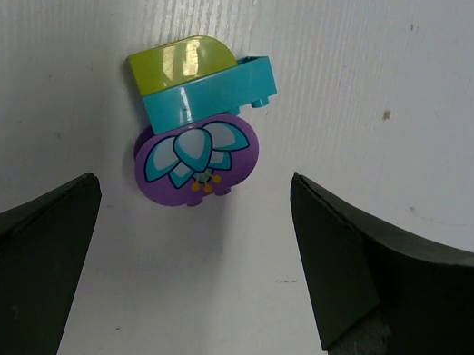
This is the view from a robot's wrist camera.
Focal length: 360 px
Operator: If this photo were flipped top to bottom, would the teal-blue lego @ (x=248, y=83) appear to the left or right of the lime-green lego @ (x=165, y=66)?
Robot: Right
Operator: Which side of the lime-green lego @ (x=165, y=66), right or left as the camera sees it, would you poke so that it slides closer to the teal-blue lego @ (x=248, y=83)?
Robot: Left
